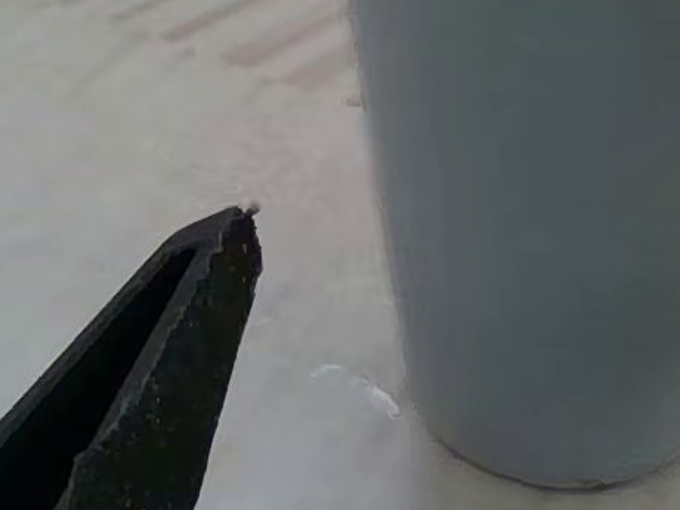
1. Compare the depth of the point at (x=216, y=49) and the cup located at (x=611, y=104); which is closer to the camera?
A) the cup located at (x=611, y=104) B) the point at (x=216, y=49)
A)
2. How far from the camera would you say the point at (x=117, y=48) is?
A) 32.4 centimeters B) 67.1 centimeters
A)
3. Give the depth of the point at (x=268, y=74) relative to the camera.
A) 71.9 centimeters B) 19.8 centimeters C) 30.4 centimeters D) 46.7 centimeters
C)
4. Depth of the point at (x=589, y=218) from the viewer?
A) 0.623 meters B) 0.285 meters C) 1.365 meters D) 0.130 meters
D)
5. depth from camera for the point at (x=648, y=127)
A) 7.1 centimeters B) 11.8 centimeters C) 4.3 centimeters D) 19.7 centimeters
B)
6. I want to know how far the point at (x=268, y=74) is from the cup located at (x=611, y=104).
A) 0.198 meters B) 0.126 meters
A)
